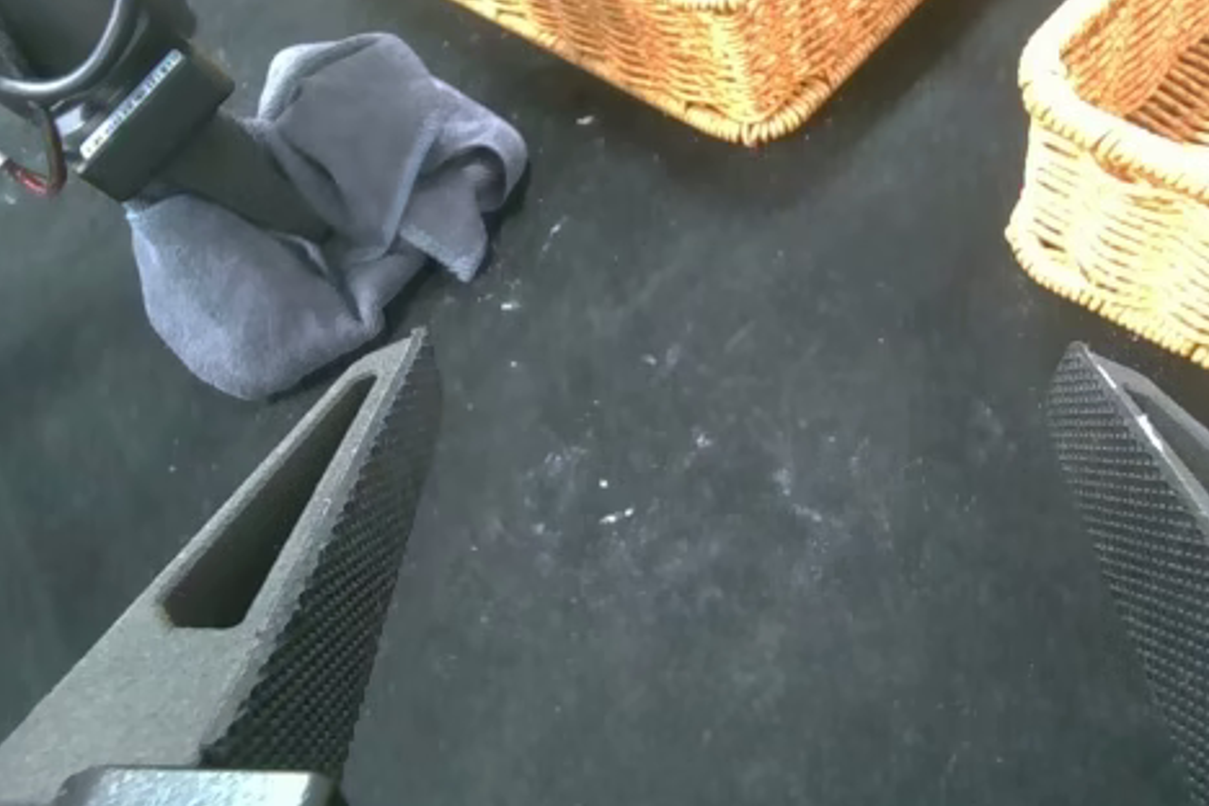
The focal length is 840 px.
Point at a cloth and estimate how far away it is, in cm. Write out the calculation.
Position in the image: (404, 158)
Edge pixels: (184, 363), (450, 88)
Span in the image = √((450 − 184)² + (363 − 88)²) = 383 px
True span ≈ 14.4 cm
Depth = focal length × true span / span in the image = 840 × 14.4 / 383 = 31.6 cm
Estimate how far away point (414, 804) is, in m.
0.239
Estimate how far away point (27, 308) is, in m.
0.405
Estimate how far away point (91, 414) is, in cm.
35.6
